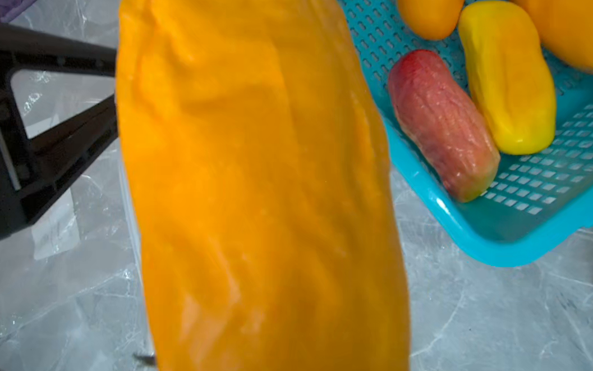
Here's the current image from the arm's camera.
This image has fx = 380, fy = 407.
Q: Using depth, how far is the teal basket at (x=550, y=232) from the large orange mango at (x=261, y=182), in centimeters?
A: 22.7 cm
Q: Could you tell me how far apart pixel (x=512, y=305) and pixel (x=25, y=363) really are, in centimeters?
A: 46.3 cm
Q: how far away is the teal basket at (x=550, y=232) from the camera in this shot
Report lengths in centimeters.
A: 22.8 cm
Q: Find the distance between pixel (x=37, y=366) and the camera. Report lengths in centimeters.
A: 38.8 cm
